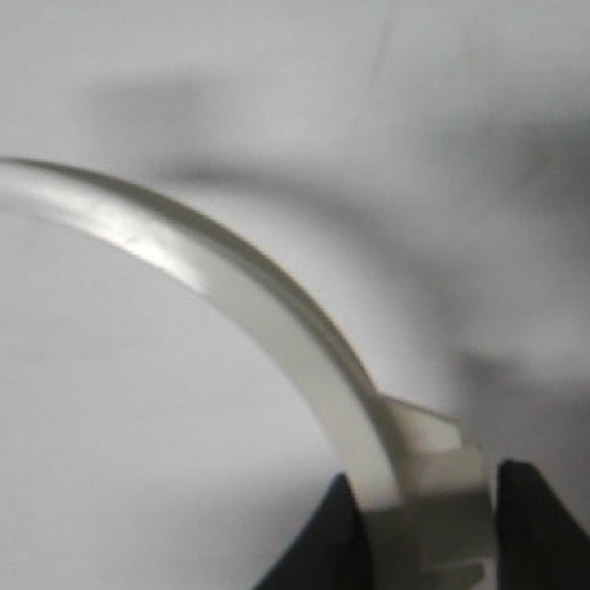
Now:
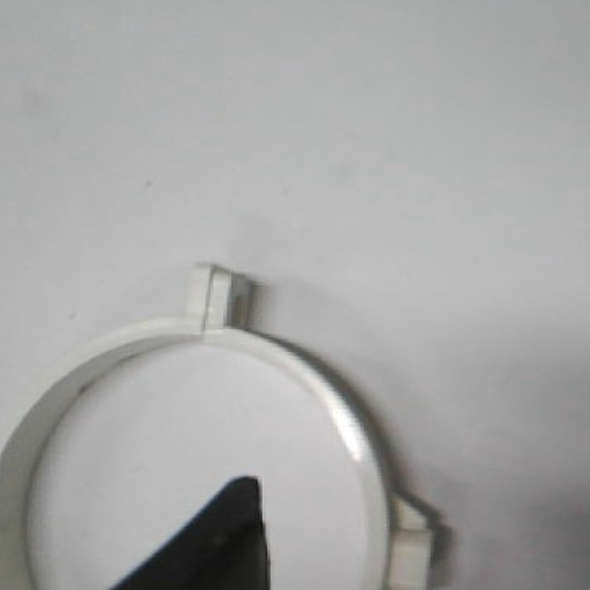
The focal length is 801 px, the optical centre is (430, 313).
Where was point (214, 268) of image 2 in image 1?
out of view
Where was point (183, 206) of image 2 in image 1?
out of view
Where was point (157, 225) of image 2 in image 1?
out of view
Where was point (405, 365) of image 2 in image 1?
out of view
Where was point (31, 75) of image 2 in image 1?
out of view
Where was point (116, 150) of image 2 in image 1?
out of view
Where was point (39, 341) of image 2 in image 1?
out of view
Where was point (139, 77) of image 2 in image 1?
out of view
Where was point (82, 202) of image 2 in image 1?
out of view
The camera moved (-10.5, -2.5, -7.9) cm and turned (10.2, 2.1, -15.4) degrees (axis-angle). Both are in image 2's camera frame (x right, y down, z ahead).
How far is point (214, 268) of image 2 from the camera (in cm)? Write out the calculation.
Same point in image 1: out of view, so can't triangulate
Depth: about 24.0 cm
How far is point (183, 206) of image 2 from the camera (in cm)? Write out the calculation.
Same point in image 1: out of view, so can't triangulate
Depth: about 24.9 cm
